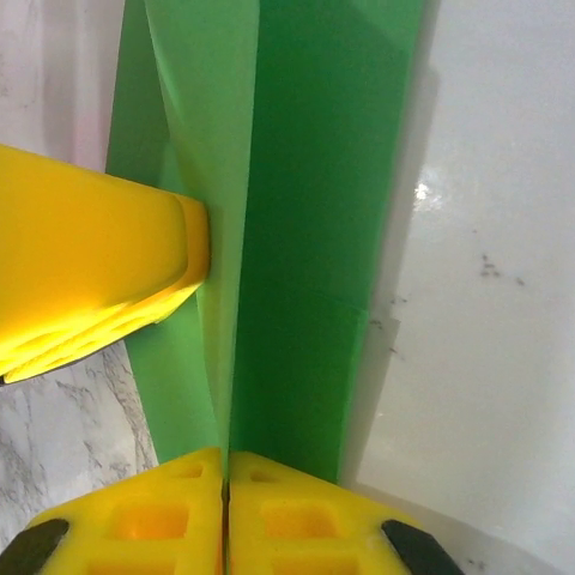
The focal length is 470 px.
[request] How far would the fingers have to move in a straight line to touch the green paper seen at (322, 240)?
[reply] 2 in
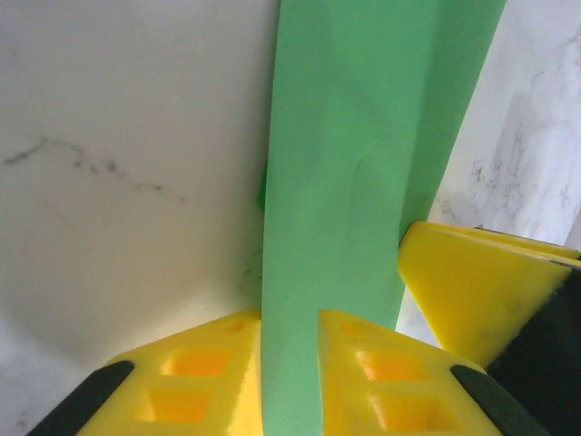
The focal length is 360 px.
[request] How far would the fingers have to move in a straight line to touch the paper seen at (345, 163)?
[reply] 2 in
